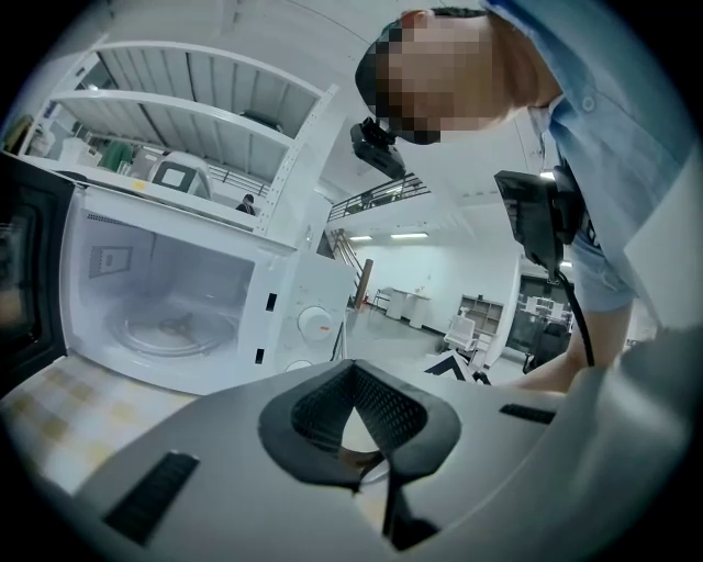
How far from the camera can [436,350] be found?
2.913m

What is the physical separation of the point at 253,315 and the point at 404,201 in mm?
3775

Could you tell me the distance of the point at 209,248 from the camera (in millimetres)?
154

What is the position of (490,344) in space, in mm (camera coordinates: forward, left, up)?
(2438, -2595, -1176)

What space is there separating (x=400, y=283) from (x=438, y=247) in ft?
4.459

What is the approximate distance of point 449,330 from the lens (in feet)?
9.065

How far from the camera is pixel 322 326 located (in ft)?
0.629

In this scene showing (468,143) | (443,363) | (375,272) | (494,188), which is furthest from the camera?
(375,272)

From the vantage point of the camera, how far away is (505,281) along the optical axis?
2504 mm

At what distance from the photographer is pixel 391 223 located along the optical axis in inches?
177.03

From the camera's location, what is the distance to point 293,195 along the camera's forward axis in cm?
105.7

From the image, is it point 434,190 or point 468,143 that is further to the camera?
point 434,190

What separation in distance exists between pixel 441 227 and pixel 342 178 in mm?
4405

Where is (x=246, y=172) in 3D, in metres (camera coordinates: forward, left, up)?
(0.964, 0.753, 0.786)

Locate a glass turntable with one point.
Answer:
(165, 329)

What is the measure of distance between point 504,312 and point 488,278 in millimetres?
747

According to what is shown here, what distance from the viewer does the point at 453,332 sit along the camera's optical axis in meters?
2.705
